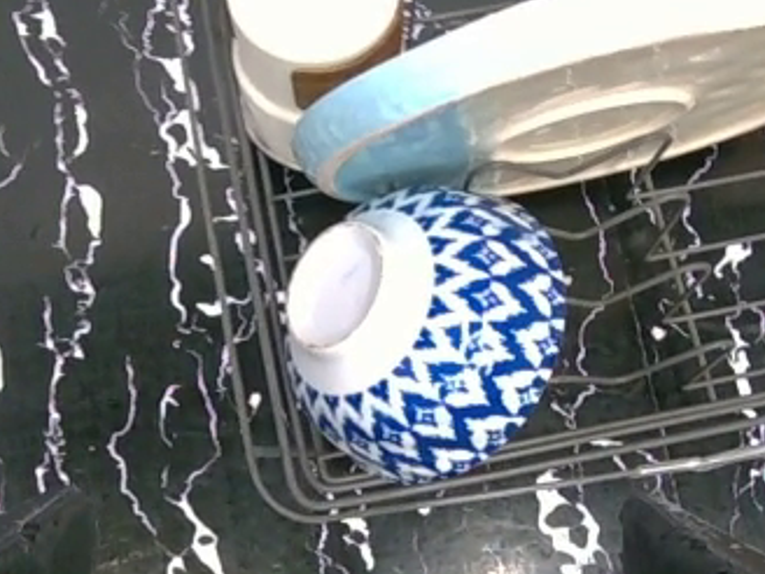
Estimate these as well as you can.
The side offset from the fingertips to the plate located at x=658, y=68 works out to 0.086 metres right.
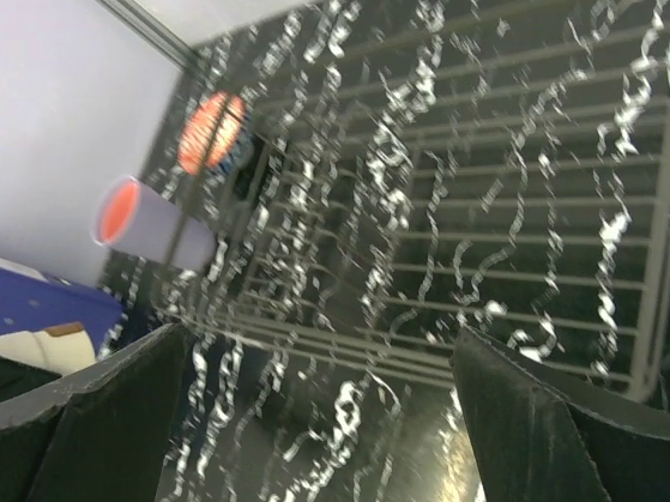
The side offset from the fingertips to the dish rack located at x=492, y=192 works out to 0.150 metres right.
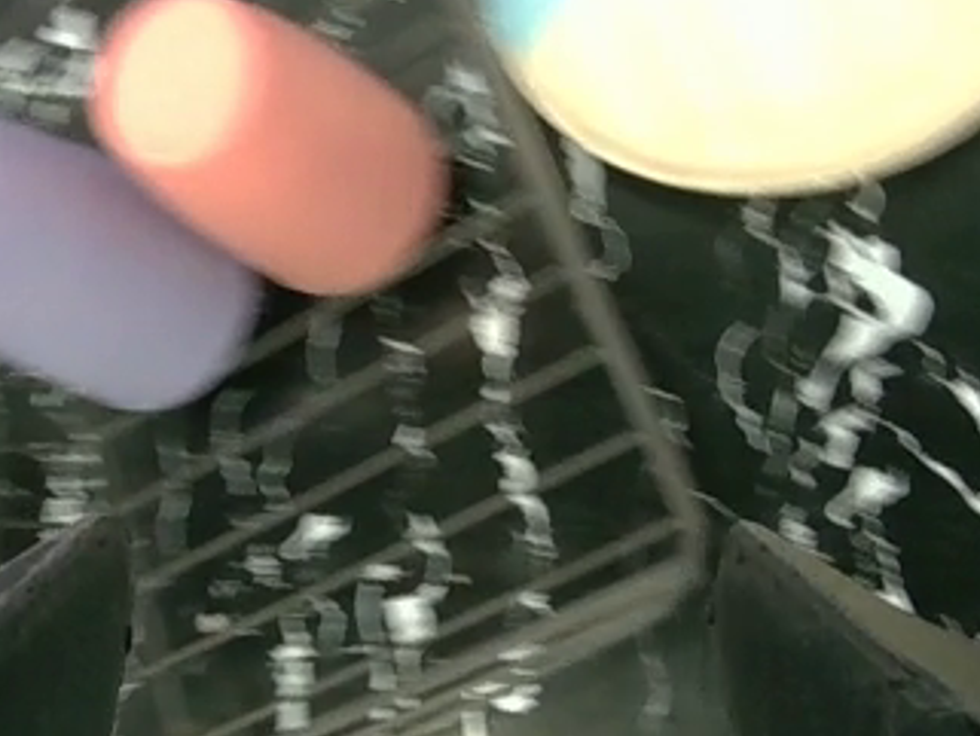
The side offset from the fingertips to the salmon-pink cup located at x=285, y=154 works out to 0.036 metres left.
